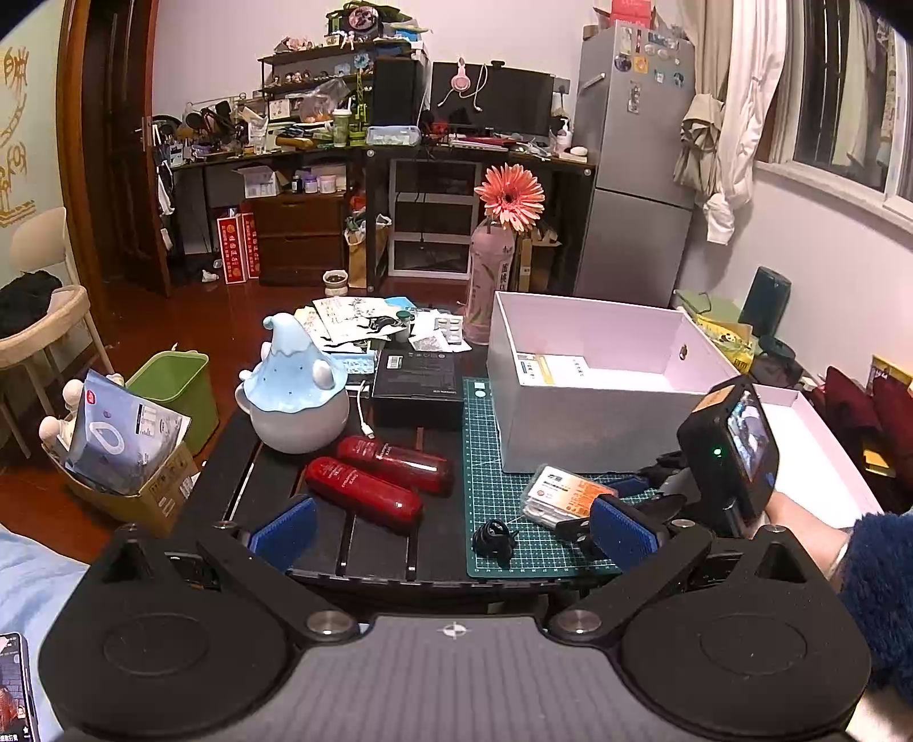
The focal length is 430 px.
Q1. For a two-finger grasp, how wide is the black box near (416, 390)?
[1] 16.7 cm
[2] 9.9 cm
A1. 2

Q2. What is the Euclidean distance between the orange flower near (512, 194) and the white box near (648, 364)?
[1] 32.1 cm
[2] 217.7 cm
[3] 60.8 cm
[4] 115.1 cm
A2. 1

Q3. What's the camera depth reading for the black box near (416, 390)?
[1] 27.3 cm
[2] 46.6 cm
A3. 2

